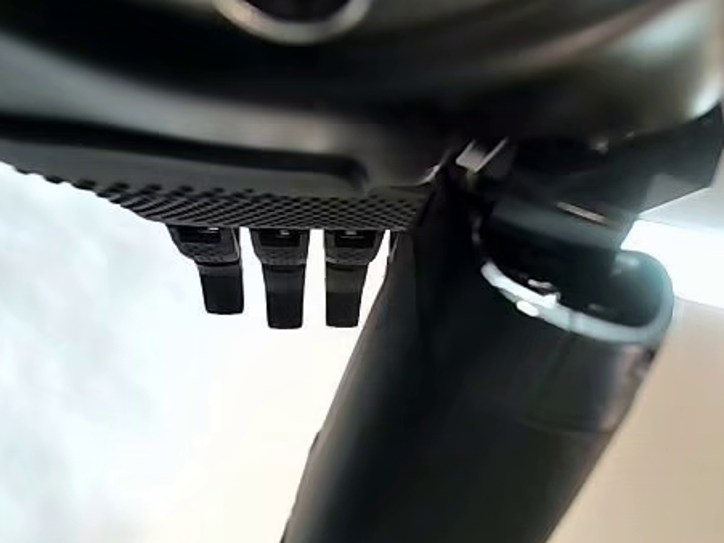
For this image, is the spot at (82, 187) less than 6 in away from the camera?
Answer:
yes
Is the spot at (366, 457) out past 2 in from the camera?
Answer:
yes
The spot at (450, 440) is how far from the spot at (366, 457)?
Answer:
roughly 0.5 in
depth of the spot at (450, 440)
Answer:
roughly 2.4 in
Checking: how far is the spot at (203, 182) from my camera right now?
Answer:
roughly 2.7 in
